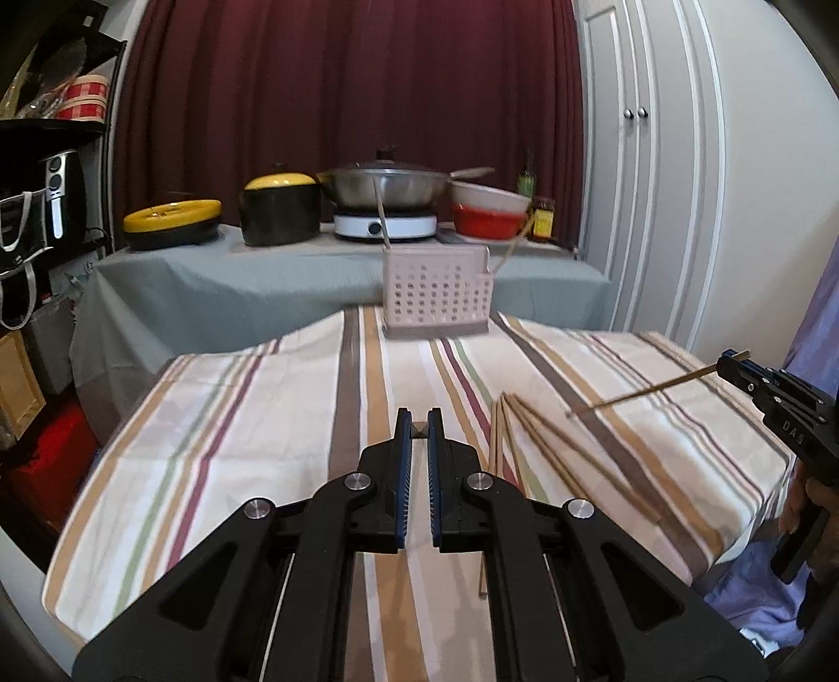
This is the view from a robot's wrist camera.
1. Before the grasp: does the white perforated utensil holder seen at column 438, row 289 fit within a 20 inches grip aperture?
yes
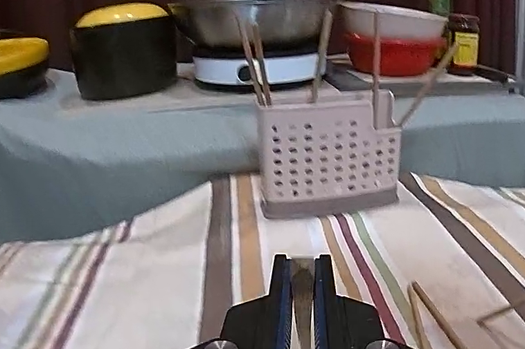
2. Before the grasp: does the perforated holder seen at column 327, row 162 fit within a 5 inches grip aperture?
no
